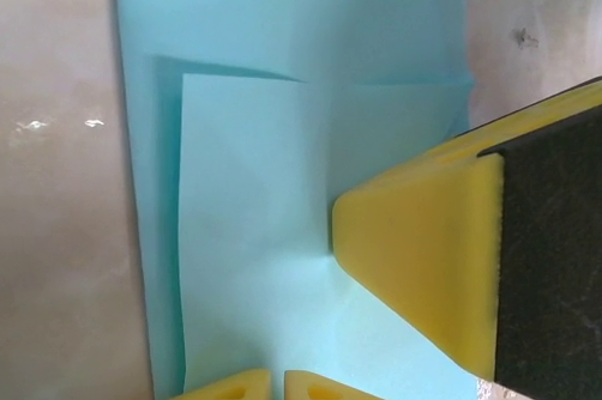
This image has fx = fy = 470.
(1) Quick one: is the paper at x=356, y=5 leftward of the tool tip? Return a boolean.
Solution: false
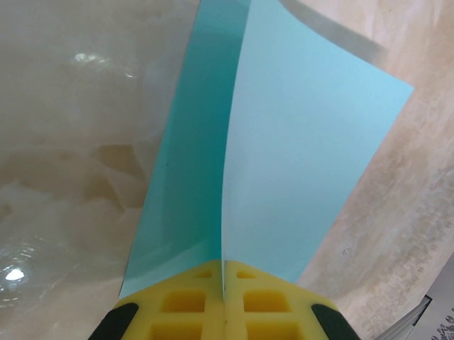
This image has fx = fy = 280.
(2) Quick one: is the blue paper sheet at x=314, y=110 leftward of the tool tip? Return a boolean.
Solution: false
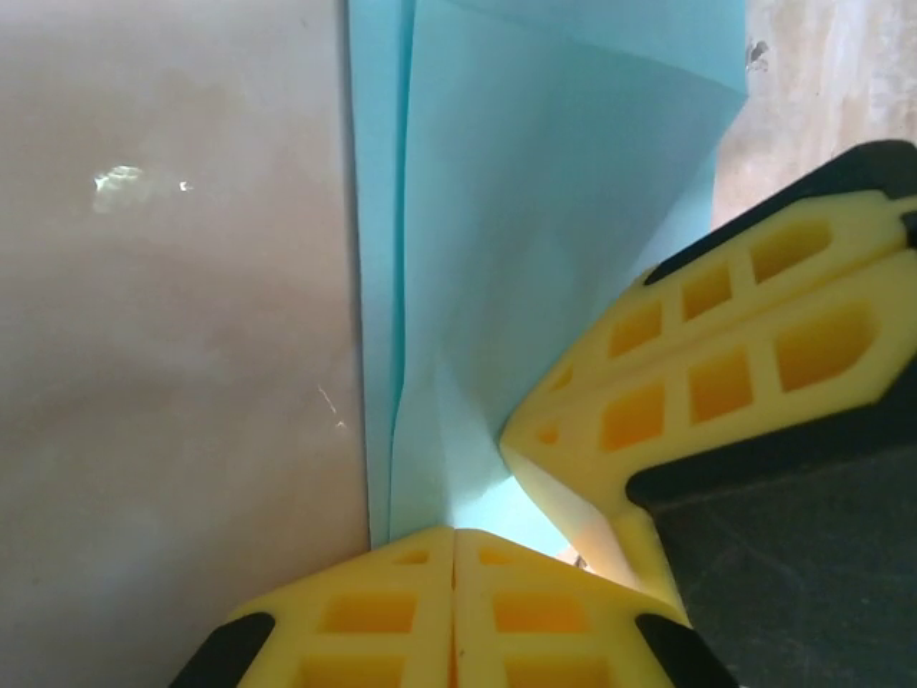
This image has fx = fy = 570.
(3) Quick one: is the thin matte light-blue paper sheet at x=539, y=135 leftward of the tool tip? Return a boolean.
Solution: false
